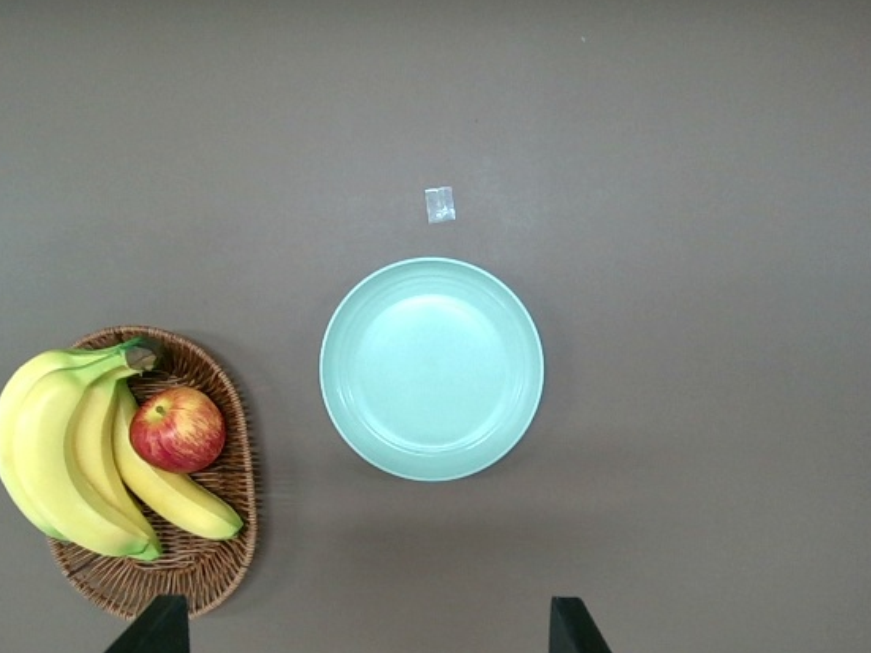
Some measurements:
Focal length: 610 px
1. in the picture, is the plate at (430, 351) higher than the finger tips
Yes.
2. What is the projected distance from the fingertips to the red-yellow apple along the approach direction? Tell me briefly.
34.7cm more.
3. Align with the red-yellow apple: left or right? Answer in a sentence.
For the red-yellow apple, it's left.
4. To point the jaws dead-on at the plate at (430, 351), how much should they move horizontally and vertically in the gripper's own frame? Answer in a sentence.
Move 2.9cm right and 5.2cm up.
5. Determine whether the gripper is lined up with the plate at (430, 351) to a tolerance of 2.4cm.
No
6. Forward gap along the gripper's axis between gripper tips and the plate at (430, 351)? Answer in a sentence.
I'd say 39.8cm.
